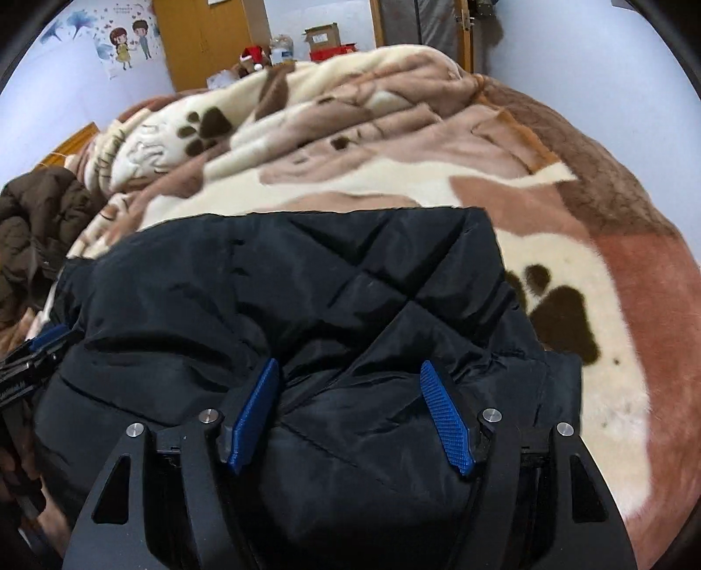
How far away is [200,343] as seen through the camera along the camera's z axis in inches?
4.92

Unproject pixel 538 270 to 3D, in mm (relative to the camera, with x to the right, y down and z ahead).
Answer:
(173, -23, 201)

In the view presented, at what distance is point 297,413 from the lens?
103 millimetres

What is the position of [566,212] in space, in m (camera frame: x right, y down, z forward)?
(0.254, -0.097, 0.226)

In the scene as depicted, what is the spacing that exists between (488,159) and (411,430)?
1.302 ft

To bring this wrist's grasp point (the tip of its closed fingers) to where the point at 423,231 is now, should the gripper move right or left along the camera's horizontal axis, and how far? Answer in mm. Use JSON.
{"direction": "right", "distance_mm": 39}

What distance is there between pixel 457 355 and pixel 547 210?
9.50 inches

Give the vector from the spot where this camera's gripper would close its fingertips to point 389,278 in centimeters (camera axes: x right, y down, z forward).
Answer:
(1.9, -4.5, 0.4)

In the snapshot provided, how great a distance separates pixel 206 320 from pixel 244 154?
417 millimetres

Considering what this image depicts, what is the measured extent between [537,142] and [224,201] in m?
0.54

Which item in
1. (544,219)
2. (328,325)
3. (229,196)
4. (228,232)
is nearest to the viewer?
(328,325)

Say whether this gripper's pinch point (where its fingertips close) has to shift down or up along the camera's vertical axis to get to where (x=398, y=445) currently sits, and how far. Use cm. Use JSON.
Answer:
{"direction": "down", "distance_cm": 2.1}

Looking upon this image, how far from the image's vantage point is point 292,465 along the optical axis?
8.3 centimetres

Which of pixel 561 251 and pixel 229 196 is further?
pixel 229 196

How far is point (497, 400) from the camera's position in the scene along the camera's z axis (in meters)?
0.10

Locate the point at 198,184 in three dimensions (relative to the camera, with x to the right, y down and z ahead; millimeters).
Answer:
(-286, -212, 423)

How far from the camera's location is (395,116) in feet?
1.39

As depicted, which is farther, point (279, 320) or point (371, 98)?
point (371, 98)

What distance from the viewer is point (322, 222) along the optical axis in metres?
0.14

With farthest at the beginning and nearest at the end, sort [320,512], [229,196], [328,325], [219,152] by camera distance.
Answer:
[219,152]
[229,196]
[328,325]
[320,512]

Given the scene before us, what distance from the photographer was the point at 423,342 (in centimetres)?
12.4

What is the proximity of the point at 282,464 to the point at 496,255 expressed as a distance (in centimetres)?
14.9

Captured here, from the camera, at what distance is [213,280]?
14.0 centimetres

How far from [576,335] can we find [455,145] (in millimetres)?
361

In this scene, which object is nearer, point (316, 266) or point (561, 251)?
point (316, 266)

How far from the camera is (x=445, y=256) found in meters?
0.14

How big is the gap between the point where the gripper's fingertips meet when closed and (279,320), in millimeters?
44
